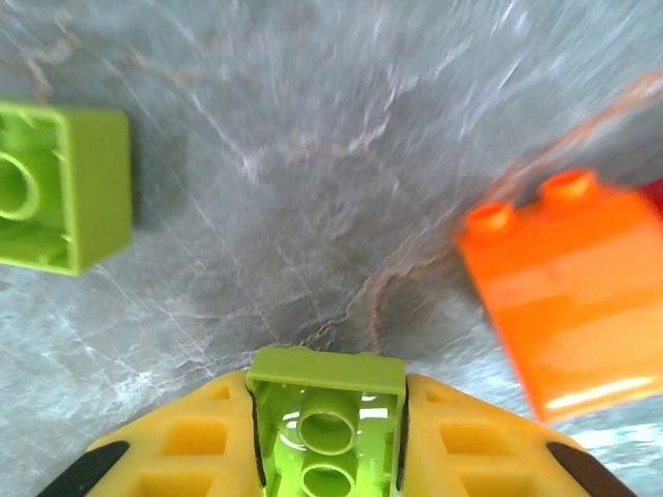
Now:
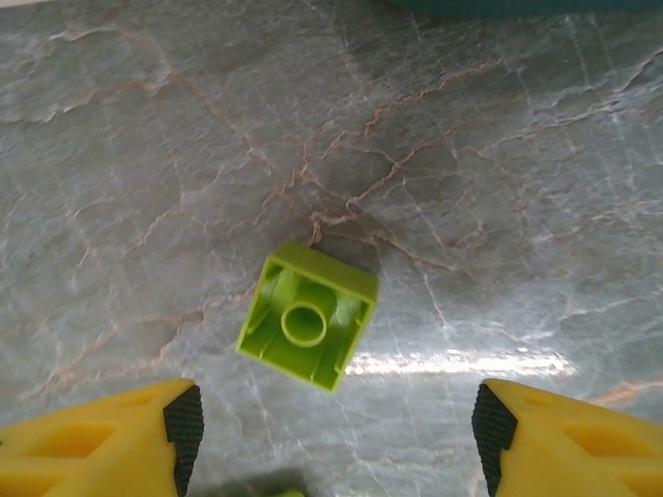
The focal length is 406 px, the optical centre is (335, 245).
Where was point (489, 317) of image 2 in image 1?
[294, 131]
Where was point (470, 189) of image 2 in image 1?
out of view
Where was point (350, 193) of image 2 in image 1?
[59, 7]
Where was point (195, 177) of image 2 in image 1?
out of view
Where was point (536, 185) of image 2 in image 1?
out of view
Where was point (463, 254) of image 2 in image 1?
[229, 49]
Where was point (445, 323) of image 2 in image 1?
[245, 158]
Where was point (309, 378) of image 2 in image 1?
[43, 261]
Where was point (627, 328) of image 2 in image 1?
[475, 90]
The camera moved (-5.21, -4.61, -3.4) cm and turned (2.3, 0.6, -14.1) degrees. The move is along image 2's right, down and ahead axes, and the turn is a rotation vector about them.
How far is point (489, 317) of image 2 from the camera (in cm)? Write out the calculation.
Same point in image 1: (294, 131)
Lens distortion: small
With the camera's turn undone = (294, 131) rotated by (-2.3, -0.6, 14.1) degrees = (317, 141)
Parallax in y = 141 − 317 = -176 px
Pixels from centre = 141 − 245 = -104 px
Depth = (focal length × move down − pixels from centre × move ahead) ÷ parallax = (406 × (-4.61) − (-104) × (-3.4)) ÷ (-176) = (-1871.66 − 353.6) ÷ (-176) = -2225.26 ÷ (-176) = 12.6 cm
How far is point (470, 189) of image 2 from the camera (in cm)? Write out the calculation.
Same point in image 1: out of view, so can't triangulate
Estimated depth ≈ 11.8 cm
